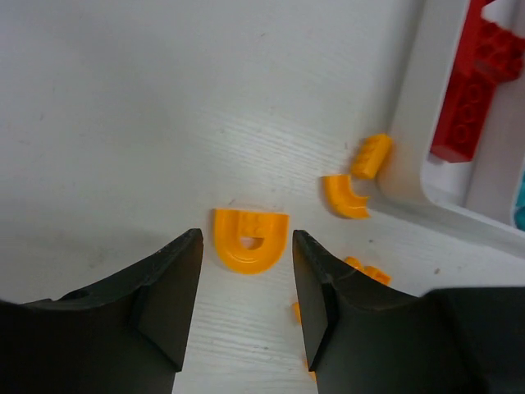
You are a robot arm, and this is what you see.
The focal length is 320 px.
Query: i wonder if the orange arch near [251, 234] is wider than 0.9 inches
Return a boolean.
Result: true
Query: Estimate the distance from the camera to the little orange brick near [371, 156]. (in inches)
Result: 8.6
